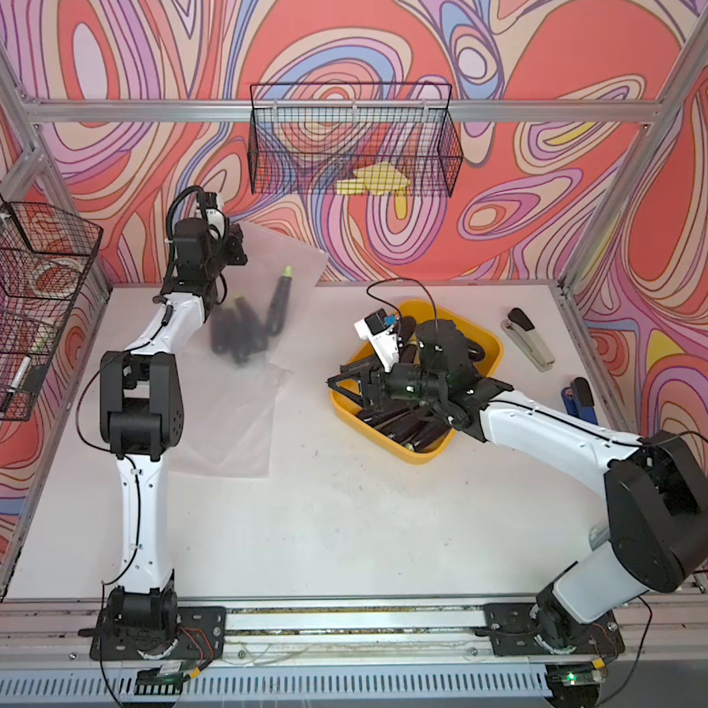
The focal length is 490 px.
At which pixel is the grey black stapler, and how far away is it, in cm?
(516, 327), 110.4 cm
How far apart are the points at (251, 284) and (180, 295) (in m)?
0.355
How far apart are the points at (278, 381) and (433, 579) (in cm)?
46.9
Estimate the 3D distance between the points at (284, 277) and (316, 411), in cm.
31.1
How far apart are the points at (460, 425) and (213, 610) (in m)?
0.488
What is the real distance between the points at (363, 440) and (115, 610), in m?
0.500
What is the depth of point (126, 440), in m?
0.621
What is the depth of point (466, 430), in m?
0.663
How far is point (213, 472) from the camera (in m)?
0.913
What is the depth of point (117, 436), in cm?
61.7
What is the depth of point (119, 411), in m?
0.618
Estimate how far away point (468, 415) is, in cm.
64.4
